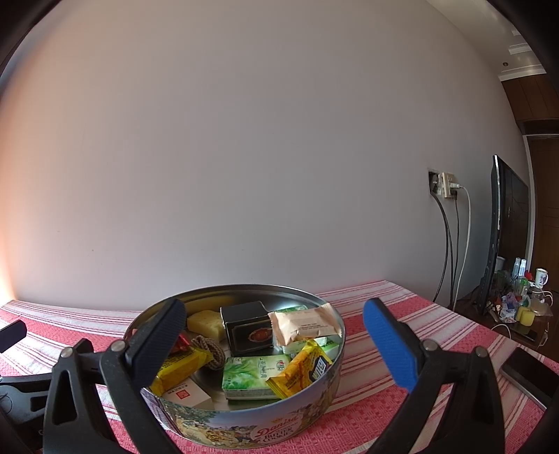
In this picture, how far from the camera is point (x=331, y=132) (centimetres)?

Close to 42.3 centimetres.

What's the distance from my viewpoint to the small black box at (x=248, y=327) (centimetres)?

The small black box at (x=248, y=327) sits about 25.0 centimetres away.

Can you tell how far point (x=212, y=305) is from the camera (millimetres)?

Point (x=212, y=305) sits about 342 millimetres away.

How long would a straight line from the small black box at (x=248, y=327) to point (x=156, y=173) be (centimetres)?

Roughly 32.7 centimetres.

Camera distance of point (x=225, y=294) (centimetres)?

35.3 centimetres.

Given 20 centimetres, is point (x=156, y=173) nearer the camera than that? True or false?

false

